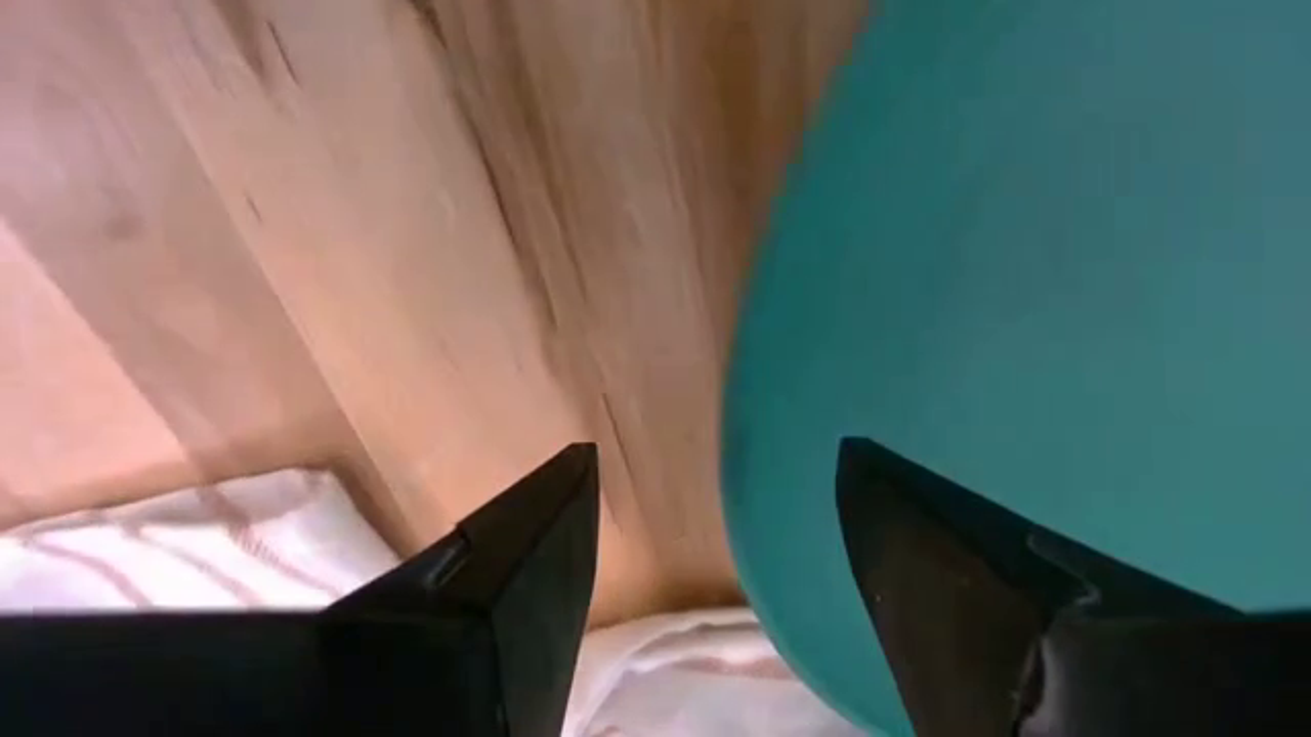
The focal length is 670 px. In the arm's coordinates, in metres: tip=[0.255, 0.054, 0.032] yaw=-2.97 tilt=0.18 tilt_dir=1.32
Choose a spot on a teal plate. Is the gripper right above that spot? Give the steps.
Teal plate: pixel (1027, 314)
Going straight down, the gripper lands at: (716, 351)
Offset right in the picture ≈ 0.065 m
Offset up in the picture ≈ 0.010 m
Picture right, in the arm's axes = (cos(yaw), sin(yaw)) = (cos(-2.97), sin(-2.97)) = (-0.985, -0.171)
Picture up, in the arm's axes = (-sin(yaw), cos(yaw)) = (0.171, -0.985)
Move = offset right × picture right + offset up × picture up = 0.065 × (-0.985, -0.171) + 0.010 × (0.171, -0.985) = (-0.062, -0.021) m
New position = tip + move = (0.255, 0.054) + (-0.062, -0.021) = (0.193, 0.033) m
Length of the move = √((-0.062)² + (-0.021)²) = 0.065 m
Lined up (within 0.02 m)? 0.065 ≥ 0.02, so no
